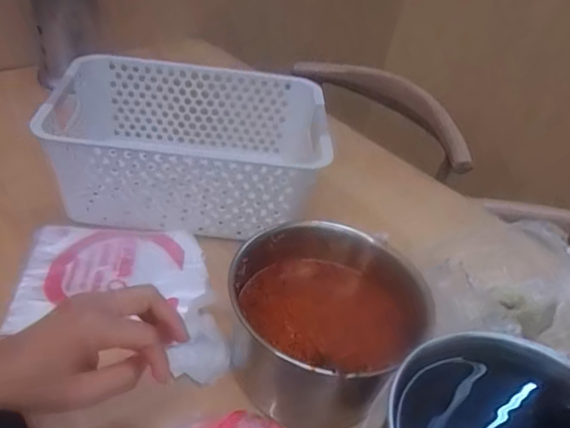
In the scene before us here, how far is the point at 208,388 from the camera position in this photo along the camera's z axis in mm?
405

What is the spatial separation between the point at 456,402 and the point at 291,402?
0.428 ft

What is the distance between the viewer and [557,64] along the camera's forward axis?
45.29 inches

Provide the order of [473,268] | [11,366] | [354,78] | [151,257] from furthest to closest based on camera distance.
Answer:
[354,78] > [473,268] > [151,257] > [11,366]

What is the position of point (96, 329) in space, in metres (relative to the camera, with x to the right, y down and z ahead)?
(-0.116, 0.071, 0.286)

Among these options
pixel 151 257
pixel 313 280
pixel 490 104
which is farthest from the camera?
pixel 490 104

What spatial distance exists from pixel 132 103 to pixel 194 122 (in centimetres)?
8.4

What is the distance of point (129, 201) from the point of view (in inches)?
20.52

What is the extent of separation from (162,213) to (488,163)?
3.065ft

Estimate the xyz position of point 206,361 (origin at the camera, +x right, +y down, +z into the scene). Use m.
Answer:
(-0.072, 0.134, 0.431)

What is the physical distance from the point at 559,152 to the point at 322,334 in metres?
0.976

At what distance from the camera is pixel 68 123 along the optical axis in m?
0.548

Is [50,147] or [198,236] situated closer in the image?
[50,147]

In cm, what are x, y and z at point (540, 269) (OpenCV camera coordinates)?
(27.5, 6.2, 55.8)

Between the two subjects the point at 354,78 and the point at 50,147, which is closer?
the point at 50,147

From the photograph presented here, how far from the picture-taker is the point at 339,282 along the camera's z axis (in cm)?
44.9

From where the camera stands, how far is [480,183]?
123.1 centimetres

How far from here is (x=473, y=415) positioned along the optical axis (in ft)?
1.157

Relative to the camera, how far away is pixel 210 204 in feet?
1.718

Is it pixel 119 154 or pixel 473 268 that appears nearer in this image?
pixel 119 154

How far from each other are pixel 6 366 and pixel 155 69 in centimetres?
42.3

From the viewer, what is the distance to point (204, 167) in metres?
0.485

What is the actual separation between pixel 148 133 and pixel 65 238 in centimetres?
20.9
